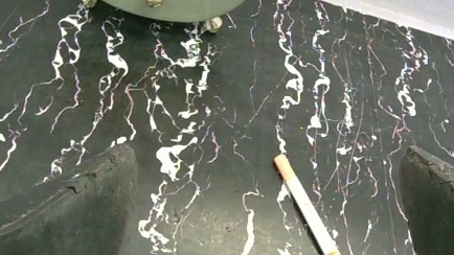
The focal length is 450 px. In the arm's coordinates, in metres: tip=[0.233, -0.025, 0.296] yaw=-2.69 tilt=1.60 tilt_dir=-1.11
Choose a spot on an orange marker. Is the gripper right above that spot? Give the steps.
Orange marker: pixel (305, 208)
Going straight down, the gripper lands: below the image
Error right in the image ≈ 0.132 m
Error up in the image ≈ 0.143 m
Image right, in the arm's axes = (cos(yaw), sin(yaw)) = (cos(-2.69), sin(-2.69)) = (-0.900, -0.436)
Image up, in the arm's axes = (-sin(yaw), cos(yaw)) = (0.436, -0.900)
Move = error right * image right + error up * image up = 0.132 * (-0.900, -0.436) + 0.143 * (0.436, -0.900) = (-0.056, -0.186) m
Goal = tip + move = (0.233, -0.025) + (-0.056, -0.186) = (0.177, -0.211) m
Length of the move = sqrt((-0.056)^2 + (-0.186)^2) = 0.194 m
Lined up (within 0.02 m)? 0.194 >= 0.02, so no
